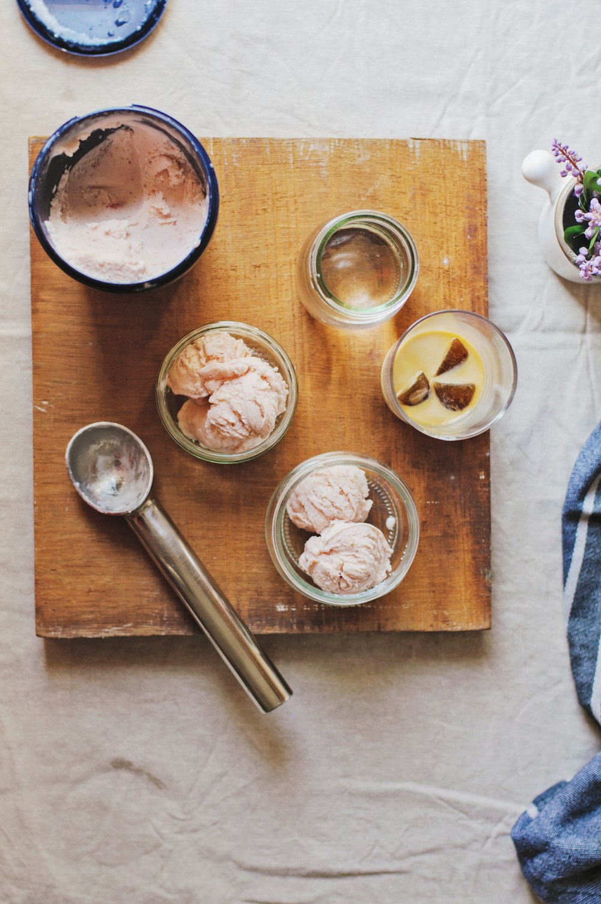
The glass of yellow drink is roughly 7.4 centimeters across.
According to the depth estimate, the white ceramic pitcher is 61.4 centimeters from the camera.
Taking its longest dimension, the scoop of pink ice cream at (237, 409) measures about 6.0 centimeters.
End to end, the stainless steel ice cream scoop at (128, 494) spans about 19.4 centimeters.
